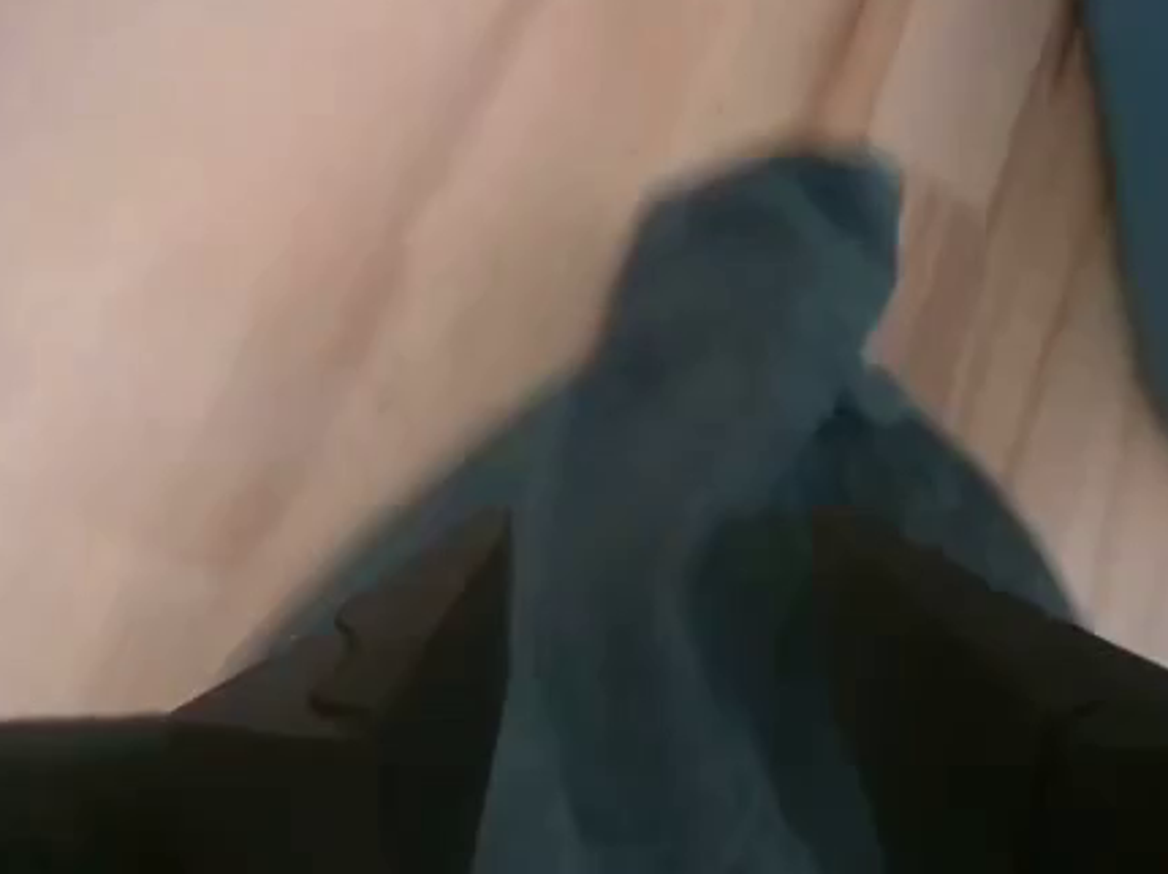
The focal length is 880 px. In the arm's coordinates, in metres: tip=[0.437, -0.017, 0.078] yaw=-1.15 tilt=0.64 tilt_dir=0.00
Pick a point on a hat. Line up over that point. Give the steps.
Hat: pixel (694, 413)
Going straight down, the gripper lands at: (589, 550)
Gap right in the picture ≈ 0.017 m
Gap up in the picture ≈ 0.022 m
Picture right, in the arm's axes = (cos(yaw), sin(yaw)) = (cos(-1.15), sin(-1.15)) = (0.408, -0.913)
Picture up, in the arm's axes = (-sin(yaw), cos(yaw)) = (0.913, 0.408)
Move = gap right × picture right + gap up × picture up = 0.017 × (0.408, -0.913) + 0.022 × (0.913, 0.408) = (0.027, -0.007) m
New position = tip + move = (0.437, -0.017) + (0.027, -0.007) = (0.464, -0.024) m
Length of the move = √(0.027² + (-0.007)²) = 0.028 m
Lined up before the move (within 0.02 m)? 0.028 ≥ 0.02, so no
